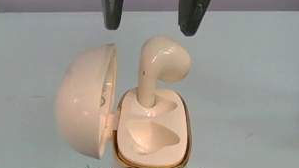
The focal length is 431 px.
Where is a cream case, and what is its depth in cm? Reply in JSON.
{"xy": [151, 152], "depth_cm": 12.1}
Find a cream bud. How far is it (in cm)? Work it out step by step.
Position in the image: (161, 69)
Edges: (138, 84), (180, 46)
Apparent span = √((180 - 138)² + (84 - 46)²) = 57 px
True span ≈ 2.0 cm
Depth = focal length × true span / apparent span = 431 × 2.0 / 57 = 15.1 cm
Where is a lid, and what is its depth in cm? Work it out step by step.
Position in the image: (83, 102)
Edges: (56, 97), (114, 102)
Apparent span = √((114 - 56)² + (102 - 97)²) = 58 px
True span ≈ 1.6 cm
Depth = focal length × true span / apparent span = 431 × 1.6 / 58 = 11.9 cm
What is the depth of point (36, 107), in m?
0.602
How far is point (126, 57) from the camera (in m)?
0.656
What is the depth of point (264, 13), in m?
0.682
